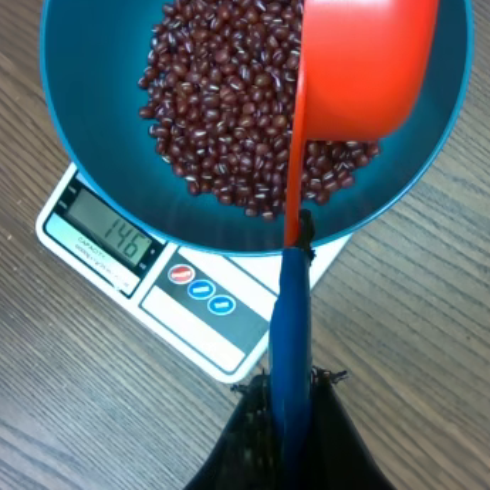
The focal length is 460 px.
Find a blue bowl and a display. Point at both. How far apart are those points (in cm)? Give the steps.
Blue bowl: at (100, 14), depth ≈ 20.2 cm
Display: at (122, 239), depth ≈ 26.2 cm
Offset in the image plane ≈ 10.1 cm
Depth offset = 26.2 - 20.2 = 6.0 cm
Straight-line distance = √(offset in the image plane² + depth offset²) = √(10.1² + 6.0²) = 11.7 cm
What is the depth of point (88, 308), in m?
0.28
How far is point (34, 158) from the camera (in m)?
0.28
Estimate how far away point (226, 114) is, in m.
0.22
